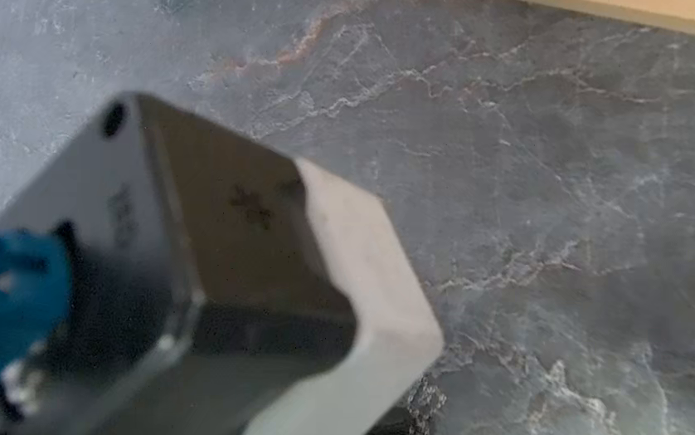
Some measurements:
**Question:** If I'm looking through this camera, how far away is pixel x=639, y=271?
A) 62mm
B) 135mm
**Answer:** B)

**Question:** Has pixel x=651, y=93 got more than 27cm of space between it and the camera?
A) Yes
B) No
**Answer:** B)

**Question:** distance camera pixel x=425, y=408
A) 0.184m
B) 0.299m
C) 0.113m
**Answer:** A)

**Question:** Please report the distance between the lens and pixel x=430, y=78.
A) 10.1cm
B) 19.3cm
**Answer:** B)

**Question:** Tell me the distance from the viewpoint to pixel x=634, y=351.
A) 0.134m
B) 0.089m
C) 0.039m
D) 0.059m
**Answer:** A)

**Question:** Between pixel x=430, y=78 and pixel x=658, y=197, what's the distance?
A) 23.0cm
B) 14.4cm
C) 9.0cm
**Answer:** C)

